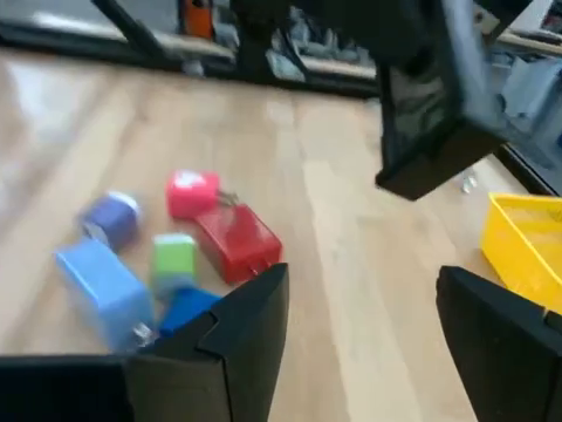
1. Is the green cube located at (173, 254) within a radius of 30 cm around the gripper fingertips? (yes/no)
yes
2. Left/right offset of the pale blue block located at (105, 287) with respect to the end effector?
13.3 cm left
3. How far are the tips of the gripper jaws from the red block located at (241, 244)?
18.7 cm
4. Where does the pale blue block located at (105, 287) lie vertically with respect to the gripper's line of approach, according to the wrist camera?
5.7 cm down
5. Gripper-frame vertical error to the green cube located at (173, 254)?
6.2 cm down
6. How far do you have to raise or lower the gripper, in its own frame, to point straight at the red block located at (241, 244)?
6.6 cm down
